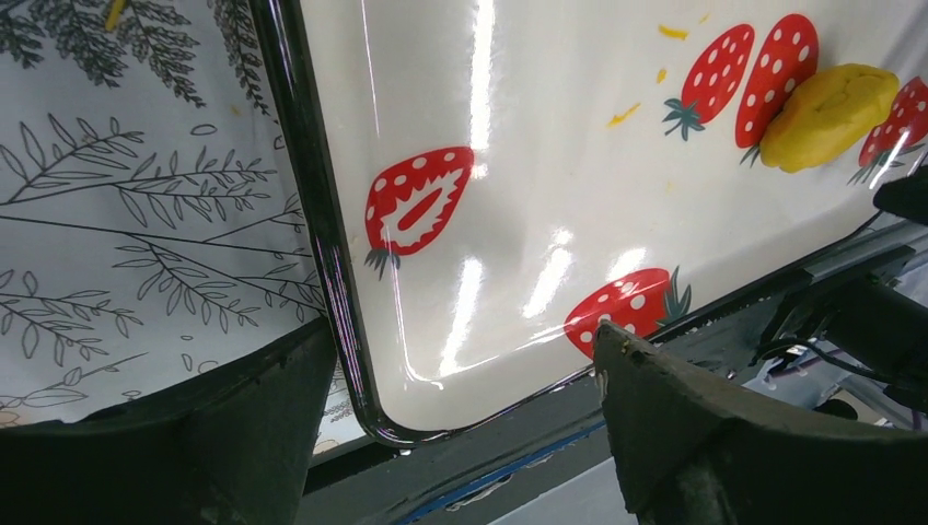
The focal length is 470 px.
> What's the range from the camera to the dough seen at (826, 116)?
I'd say 0.182 metres.
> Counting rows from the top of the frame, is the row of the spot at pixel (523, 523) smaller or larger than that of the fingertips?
The row number is larger for the spot at pixel (523, 523).
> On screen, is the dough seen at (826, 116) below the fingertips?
No.
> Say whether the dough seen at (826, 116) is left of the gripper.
no
